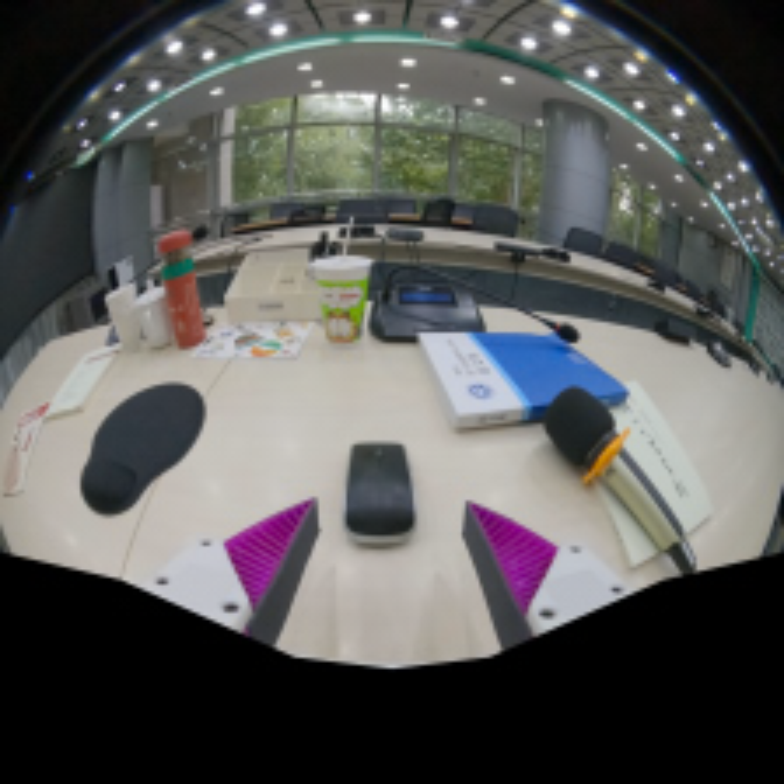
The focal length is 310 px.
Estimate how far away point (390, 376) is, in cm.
42.9
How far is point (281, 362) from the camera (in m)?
0.449
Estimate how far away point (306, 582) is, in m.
0.193
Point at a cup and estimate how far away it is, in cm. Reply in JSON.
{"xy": [341, 278], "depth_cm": 41.1}
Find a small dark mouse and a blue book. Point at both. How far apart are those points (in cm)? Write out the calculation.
Small dark mouse: pixel (379, 502), depth ≈ 22.9 cm
Blue book: pixel (484, 379), depth ≈ 38.1 cm
Gap in the image plane ≈ 16.3 cm
Depth gap = 38.1 - 22.9 = 15.2 cm
Straight-line distance = sqrt(gap in the image plane^2 + depth gap^2) = sqrt(16.3^2 + 15.2^2) = 22.3 cm
